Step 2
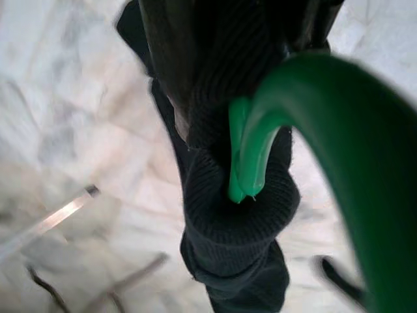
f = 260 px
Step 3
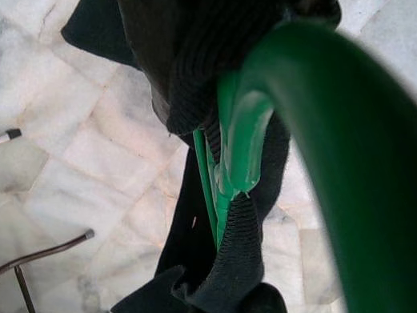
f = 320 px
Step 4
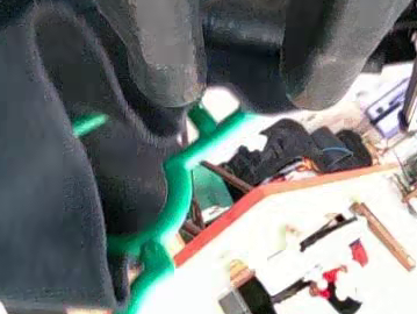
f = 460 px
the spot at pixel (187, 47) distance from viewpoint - 7.5cm.
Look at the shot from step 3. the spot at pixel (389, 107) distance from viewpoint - 4.6cm.
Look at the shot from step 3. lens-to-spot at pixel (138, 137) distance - 86.1cm.
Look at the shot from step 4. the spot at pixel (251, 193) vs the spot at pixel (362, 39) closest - The spot at pixel (362, 39).
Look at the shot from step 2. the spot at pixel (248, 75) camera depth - 8.5cm.
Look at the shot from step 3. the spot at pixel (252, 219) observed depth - 13.2cm.
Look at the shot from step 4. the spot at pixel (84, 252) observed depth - 12.0cm.
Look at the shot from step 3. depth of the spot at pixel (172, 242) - 26.7cm.
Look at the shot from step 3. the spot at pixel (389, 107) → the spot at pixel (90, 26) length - 23.4cm.
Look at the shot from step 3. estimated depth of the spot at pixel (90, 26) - 23.0cm.
